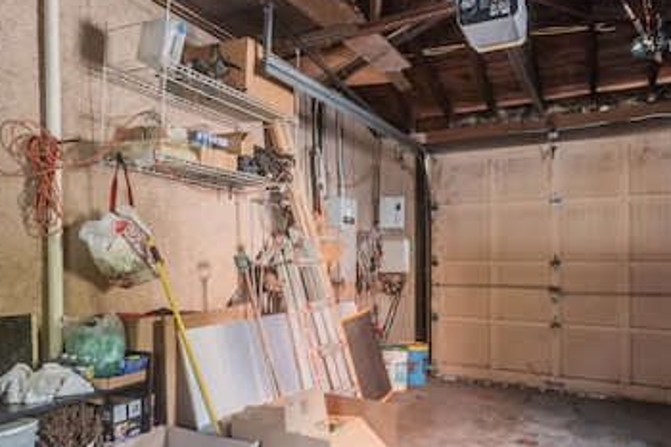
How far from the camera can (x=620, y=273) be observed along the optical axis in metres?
5.45

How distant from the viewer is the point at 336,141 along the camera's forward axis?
18.1ft

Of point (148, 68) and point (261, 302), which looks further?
point (261, 302)

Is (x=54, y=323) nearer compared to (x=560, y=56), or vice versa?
(x=54, y=323)

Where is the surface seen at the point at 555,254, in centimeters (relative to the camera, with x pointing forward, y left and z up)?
(571, -225, -35)

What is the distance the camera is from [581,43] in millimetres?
5221

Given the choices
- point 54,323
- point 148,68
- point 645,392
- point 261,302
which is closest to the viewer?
point 54,323

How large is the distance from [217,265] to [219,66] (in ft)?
4.37

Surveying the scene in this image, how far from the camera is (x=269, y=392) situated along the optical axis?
123 inches

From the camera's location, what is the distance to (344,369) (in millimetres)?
3881

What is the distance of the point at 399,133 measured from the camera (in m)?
5.53

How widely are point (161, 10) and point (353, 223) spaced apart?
300 centimetres

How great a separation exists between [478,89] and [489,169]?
883 millimetres

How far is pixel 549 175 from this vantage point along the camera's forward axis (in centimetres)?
583

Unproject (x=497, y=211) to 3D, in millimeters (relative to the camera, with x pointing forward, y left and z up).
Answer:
(6003, -1746, 101)

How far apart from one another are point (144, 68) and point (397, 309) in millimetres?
4403

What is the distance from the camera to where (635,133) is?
217 inches

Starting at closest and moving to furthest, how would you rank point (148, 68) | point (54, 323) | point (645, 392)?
point (54, 323), point (148, 68), point (645, 392)

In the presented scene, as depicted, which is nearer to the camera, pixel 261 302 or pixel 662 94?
pixel 261 302

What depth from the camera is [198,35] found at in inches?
139

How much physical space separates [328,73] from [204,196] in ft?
4.82

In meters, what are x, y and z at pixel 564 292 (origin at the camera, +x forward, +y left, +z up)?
(5.65, -2.33, -0.74)

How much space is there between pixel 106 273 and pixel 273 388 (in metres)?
1.33
